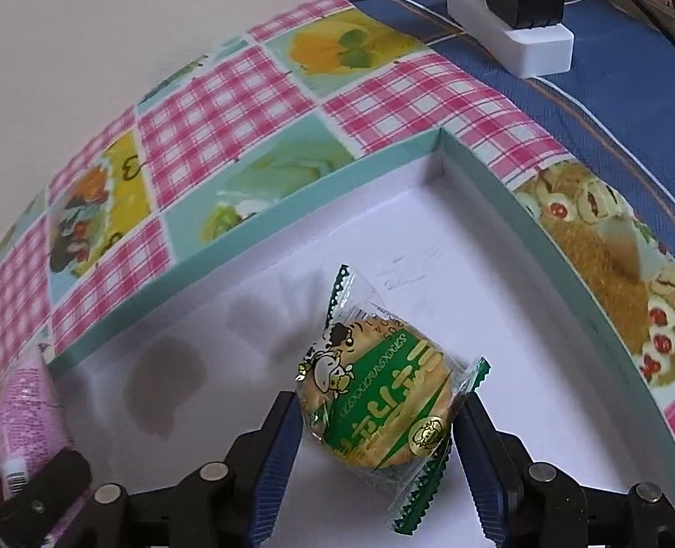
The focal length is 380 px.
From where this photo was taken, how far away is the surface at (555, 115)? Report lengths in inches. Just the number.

6.8

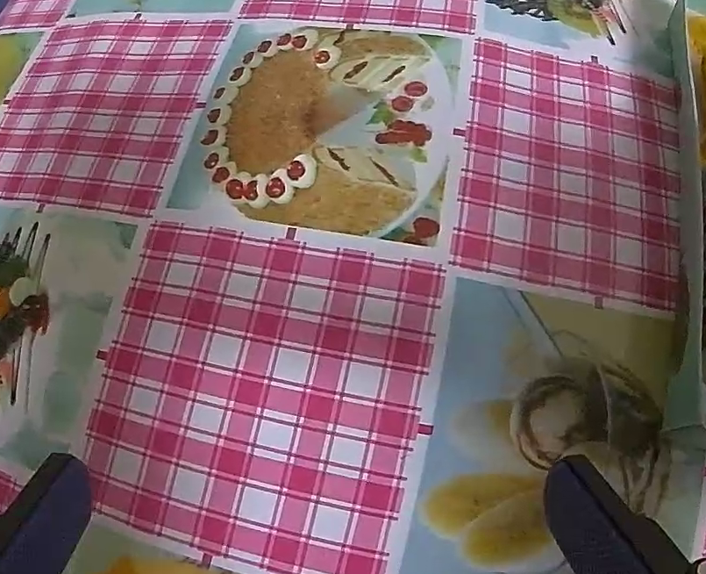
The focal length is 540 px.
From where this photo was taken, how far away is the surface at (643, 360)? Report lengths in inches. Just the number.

7.2

